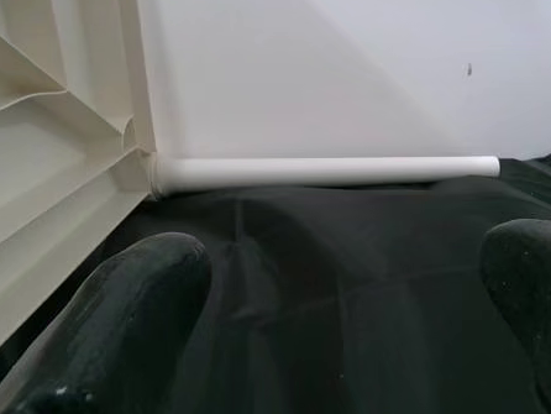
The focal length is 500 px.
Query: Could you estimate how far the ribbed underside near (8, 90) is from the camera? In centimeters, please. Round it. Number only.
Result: 28
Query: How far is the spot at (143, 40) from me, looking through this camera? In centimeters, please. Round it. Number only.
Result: 55
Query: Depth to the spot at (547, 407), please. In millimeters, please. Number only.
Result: 83
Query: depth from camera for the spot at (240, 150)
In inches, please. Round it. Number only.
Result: 23
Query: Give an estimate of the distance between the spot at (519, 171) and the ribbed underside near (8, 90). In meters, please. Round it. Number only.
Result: 0.50
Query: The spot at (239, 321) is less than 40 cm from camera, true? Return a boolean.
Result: True
